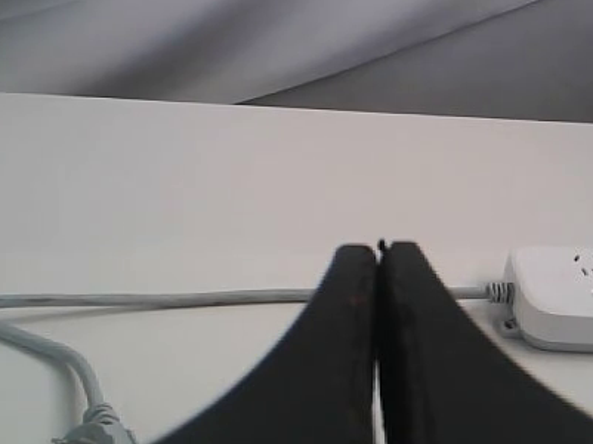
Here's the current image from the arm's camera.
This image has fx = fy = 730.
Would you need to slide right to line up with the power strip seen at (584, 301)?
1: Yes
2: No
1

How far should I advance the hand so its fingertips are level with the power strip seen at (584, 301)?
1: 48cm
2: 7cm
3: 26cm
4: 14cm
3

